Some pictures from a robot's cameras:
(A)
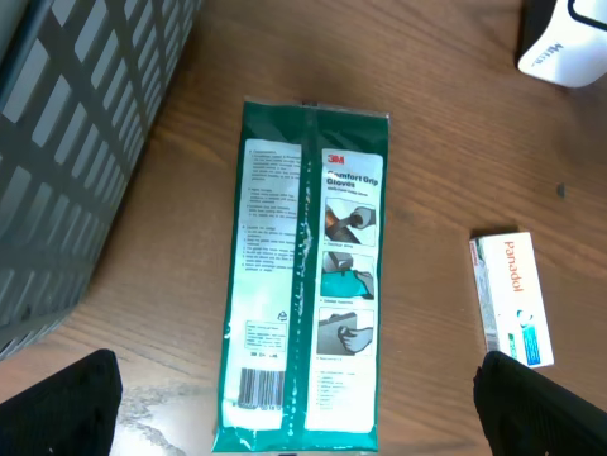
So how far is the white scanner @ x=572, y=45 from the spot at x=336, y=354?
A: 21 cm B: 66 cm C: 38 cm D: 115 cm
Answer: C
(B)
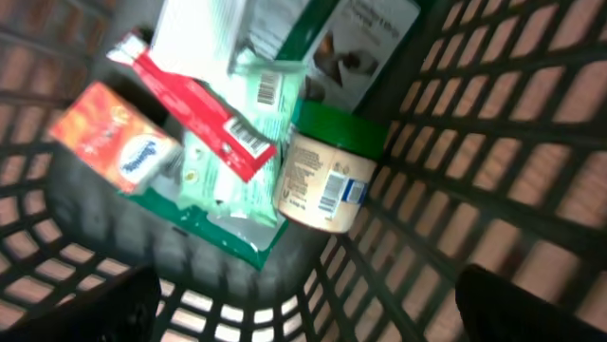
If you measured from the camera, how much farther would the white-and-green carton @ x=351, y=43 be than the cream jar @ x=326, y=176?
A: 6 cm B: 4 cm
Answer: B
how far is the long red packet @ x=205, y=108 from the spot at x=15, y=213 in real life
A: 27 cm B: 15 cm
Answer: B
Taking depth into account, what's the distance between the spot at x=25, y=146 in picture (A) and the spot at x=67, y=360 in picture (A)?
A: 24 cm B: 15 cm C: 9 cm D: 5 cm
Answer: A
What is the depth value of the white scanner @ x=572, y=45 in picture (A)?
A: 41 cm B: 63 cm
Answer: A
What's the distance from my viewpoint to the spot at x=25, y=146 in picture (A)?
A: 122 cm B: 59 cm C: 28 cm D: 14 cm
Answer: D
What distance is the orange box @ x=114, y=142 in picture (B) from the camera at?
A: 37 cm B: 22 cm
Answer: B
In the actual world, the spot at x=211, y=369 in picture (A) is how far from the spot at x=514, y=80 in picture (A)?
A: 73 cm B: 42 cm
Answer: B
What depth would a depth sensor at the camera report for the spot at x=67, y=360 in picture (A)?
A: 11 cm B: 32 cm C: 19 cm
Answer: B
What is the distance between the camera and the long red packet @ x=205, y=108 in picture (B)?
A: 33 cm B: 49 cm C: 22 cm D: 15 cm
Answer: C
